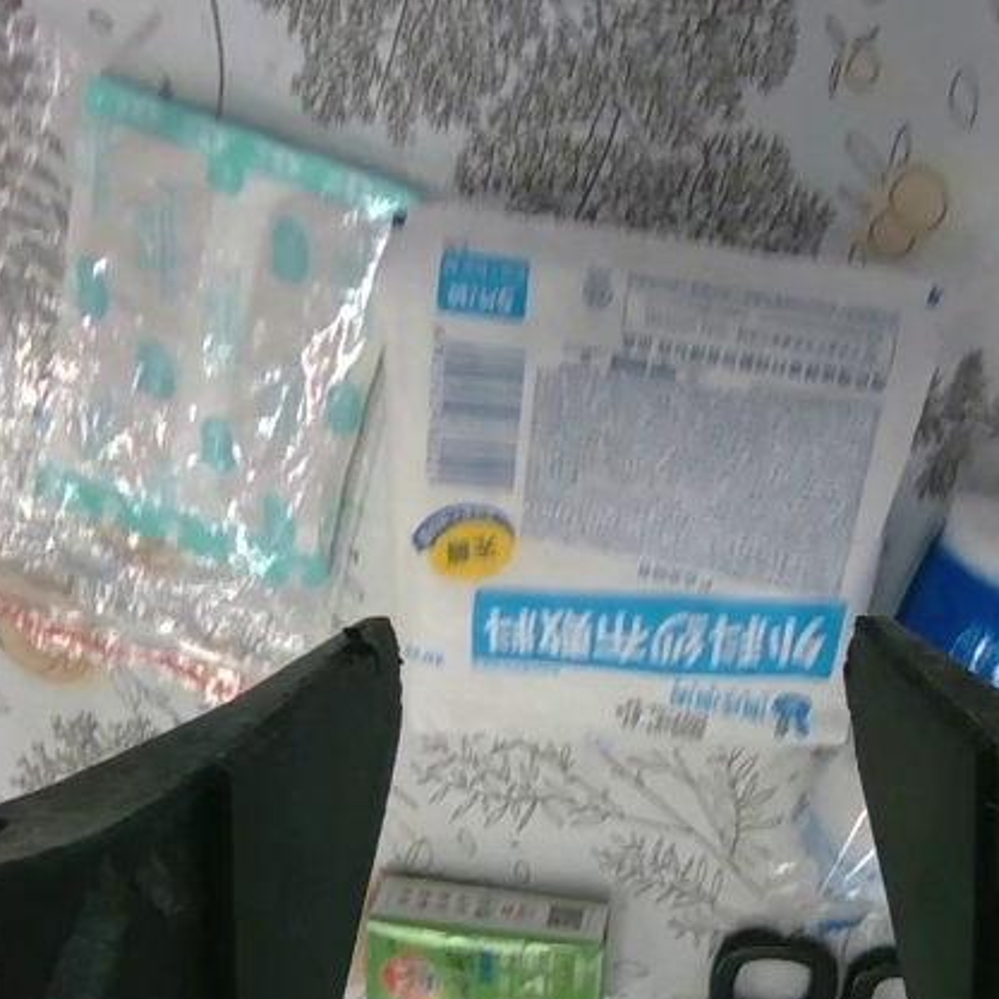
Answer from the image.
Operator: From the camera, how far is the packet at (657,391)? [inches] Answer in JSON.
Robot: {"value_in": 7.3}
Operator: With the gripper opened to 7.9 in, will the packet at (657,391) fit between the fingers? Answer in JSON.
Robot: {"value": true}
